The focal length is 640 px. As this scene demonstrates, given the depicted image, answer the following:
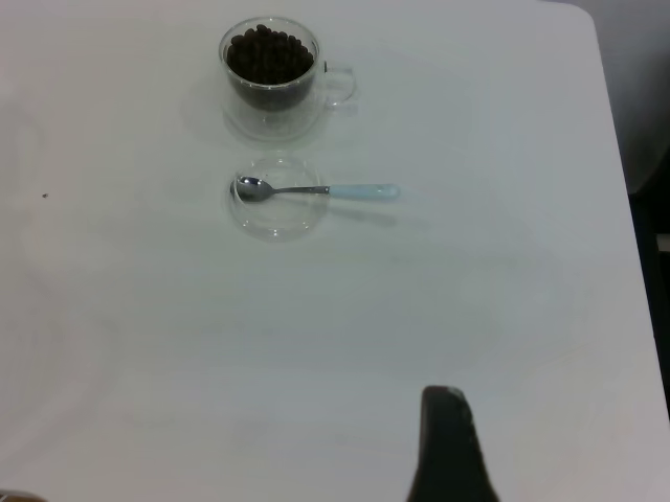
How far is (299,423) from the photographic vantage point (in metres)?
0.461

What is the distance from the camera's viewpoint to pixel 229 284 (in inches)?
20.23

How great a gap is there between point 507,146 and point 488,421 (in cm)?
26.4

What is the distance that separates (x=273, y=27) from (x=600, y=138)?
32.2 centimetres

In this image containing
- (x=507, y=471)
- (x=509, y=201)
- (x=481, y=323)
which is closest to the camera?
(x=507, y=471)

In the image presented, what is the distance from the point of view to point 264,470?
0.444m

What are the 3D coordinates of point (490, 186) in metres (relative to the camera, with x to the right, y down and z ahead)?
(0.145, -0.063, 0.575)

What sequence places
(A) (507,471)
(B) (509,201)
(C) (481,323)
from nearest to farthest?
(A) (507,471)
(C) (481,323)
(B) (509,201)

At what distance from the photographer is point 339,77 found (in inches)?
24.88

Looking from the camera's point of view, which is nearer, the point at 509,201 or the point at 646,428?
the point at 646,428

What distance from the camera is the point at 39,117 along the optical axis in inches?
23.11

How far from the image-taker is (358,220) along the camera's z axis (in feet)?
1.808

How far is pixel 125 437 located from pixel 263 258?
172 mm

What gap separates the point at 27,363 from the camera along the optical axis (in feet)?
1.553

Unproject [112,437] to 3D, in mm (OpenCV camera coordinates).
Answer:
(-152, 127, 450)

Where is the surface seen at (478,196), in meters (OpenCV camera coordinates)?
(0.133, -0.054, 0.569)

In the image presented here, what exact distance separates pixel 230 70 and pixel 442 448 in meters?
0.482

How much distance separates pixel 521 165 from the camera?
58.8cm

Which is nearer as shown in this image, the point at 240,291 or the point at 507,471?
the point at 507,471

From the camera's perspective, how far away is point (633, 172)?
107.2 centimetres

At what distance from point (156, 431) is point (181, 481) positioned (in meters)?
0.040

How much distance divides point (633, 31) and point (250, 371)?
2.305 ft
